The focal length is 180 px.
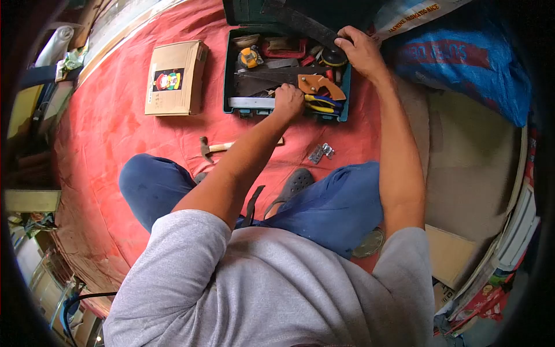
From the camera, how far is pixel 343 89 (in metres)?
0.541

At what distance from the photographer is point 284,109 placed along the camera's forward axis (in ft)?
1.382

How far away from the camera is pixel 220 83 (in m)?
0.549

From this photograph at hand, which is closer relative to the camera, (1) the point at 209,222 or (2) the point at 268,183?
(1) the point at 209,222

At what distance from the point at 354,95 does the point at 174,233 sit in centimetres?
69.5

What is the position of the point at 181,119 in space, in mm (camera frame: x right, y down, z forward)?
(-355, -211, 571)

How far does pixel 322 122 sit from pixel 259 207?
41.9 centimetres

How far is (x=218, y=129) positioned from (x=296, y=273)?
54.8cm

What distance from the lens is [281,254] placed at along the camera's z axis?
26.7 cm

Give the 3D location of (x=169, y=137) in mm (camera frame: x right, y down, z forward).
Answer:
(-412, -149, 585)

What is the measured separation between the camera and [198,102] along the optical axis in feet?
1.823

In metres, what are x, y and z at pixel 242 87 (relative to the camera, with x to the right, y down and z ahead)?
(-0.118, -0.299, 0.547)

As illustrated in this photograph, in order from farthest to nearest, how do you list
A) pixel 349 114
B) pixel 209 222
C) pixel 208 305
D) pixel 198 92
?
pixel 349 114 → pixel 198 92 → pixel 209 222 → pixel 208 305

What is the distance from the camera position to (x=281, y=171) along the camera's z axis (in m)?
0.679

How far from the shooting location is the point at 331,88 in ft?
1.662

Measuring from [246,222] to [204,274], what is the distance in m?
0.254

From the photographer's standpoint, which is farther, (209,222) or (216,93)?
(216,93)

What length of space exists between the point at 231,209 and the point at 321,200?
0.234 meters

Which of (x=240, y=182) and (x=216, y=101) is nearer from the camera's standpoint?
(x=240, y=182)

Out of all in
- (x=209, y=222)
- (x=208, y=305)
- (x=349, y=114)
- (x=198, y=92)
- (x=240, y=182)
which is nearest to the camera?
(x=208, y=305)

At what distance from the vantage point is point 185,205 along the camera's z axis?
213 mm

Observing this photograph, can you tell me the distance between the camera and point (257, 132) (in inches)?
13.13

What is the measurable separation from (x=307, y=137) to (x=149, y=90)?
61.5cm
